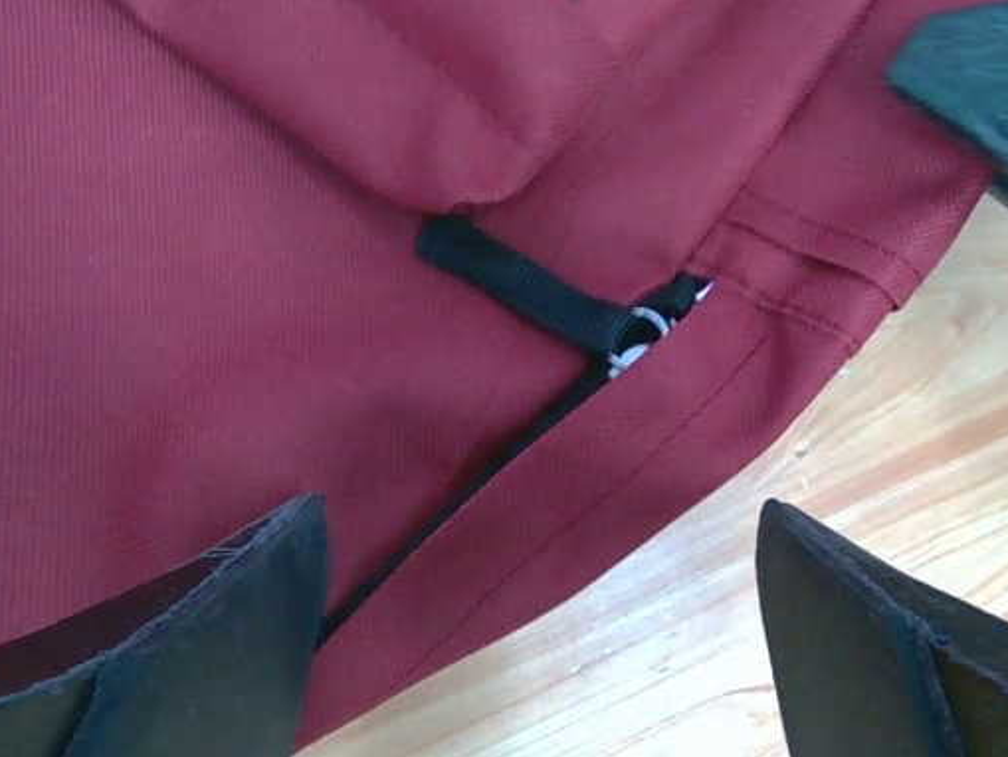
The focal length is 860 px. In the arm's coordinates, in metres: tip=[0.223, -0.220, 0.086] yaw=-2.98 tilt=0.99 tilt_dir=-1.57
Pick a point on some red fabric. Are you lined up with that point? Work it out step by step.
Red fabric: pixel (74, 431)
Where the gripper would land if lowered straight down: (495, 512)
Error right in the image: about -0.091 m
Error up in the image: about 0.017 m
Image right, in the arm's axes = (cos(yaw), sin(yaw)) = (cos(-2.98), sin(-2.98)) = (-0.987, -0.161)
Image up, in the arm's axes = (-sin(yaw), cos(yaw)) = (0.161, -0.987)
Move = error right * image right + error up * image up = -0.091 * (-0.987, -0.161) + 0.017 * (0.161, -0.987) = (0.093, -0.002) m
New position = tip + move = (0.223, -0.220) + (0.093, -0.002) = (0.316, -0.222) m
Length of the move = sqrt(0.093^2 + (-0.002)^2) = 0.093 m
Lined up (within 0.02 m)? 0.093 >= 0.02, so no
